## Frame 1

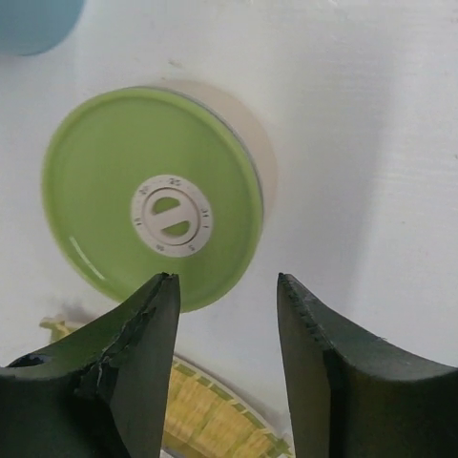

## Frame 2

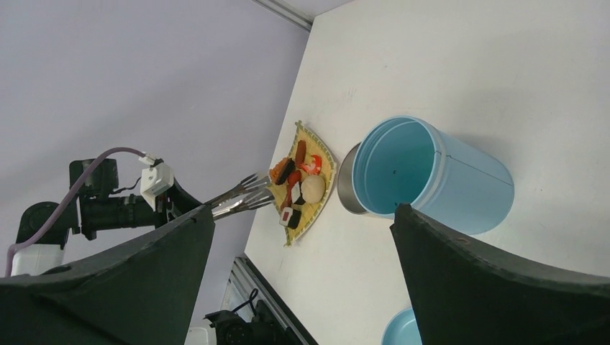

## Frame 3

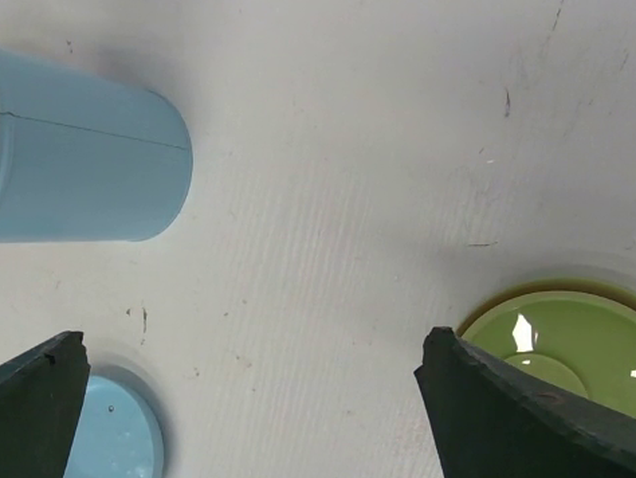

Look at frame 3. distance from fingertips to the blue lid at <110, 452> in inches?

12.3 inches

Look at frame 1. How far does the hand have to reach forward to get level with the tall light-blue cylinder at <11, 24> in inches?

5.2 inches

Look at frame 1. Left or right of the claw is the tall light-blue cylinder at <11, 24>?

left

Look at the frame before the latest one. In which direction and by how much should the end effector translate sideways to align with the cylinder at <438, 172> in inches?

right 4.6 inches

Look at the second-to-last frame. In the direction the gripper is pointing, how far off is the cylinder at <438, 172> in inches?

3.7 inches

